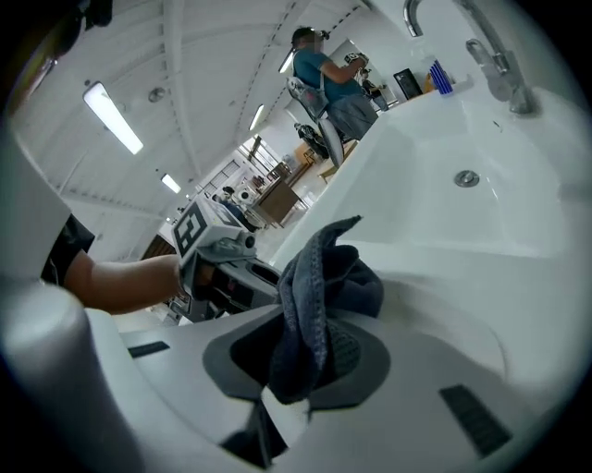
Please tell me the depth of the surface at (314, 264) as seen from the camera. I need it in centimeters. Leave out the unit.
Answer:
9.0
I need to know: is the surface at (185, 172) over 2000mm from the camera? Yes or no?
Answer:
yes
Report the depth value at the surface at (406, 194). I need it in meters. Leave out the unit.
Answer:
0.327
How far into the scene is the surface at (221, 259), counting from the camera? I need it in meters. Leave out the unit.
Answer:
0.137
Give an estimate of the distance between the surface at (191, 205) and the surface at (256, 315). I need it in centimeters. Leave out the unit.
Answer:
15.0
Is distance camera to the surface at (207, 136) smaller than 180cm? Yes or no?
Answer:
no
